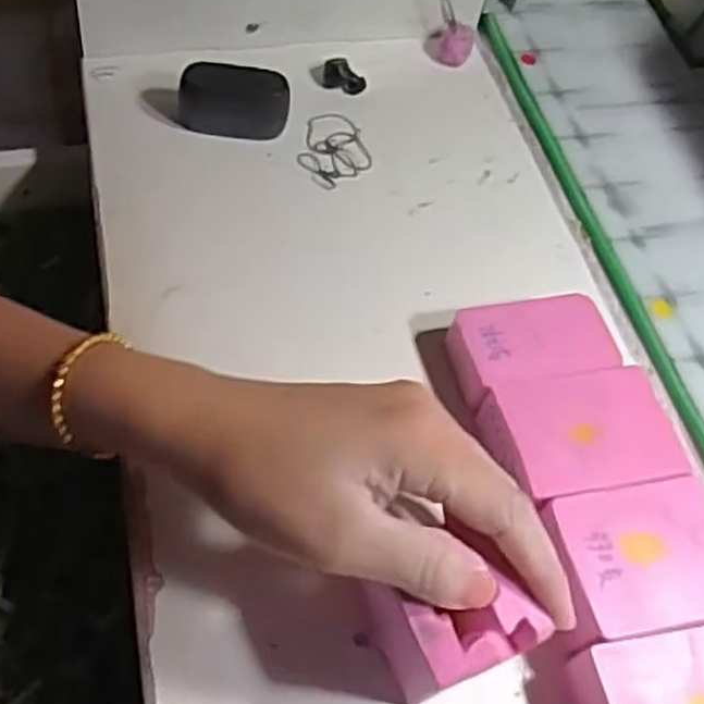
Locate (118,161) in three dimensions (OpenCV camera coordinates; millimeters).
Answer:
(-131, -107, 461)

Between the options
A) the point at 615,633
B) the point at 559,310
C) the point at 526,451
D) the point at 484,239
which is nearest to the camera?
the point at 615,633

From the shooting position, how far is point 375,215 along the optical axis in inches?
18.16

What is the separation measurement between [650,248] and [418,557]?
0.270 metres

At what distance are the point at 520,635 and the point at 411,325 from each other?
175 millimetres

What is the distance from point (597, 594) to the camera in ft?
1.100

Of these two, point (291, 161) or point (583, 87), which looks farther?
point (583, 87)

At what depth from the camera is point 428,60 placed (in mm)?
537

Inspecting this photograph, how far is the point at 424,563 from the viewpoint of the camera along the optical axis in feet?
0.883

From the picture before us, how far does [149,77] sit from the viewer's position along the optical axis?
49.5cm

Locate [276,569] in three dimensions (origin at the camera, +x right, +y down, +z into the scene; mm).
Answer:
(-32, 89, 353)

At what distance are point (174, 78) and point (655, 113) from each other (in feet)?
0.957

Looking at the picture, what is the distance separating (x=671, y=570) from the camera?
1.127ft

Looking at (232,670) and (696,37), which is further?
(696,37)

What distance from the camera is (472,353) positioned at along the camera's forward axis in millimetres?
394

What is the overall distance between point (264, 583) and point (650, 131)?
350 mm

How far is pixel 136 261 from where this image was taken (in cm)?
42.3

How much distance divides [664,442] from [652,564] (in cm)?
5.7

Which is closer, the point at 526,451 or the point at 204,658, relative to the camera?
the point at 204,658

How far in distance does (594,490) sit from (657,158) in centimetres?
23.4

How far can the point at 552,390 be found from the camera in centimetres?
38.4

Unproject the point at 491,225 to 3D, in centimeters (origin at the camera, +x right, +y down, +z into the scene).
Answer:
(7.5, -7.0, 47.1)

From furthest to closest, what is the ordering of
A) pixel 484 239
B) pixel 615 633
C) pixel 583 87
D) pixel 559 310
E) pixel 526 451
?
pixel 583 87, pixel 484 239, pixel 559 310, pixel 526 451, pixel 615 633
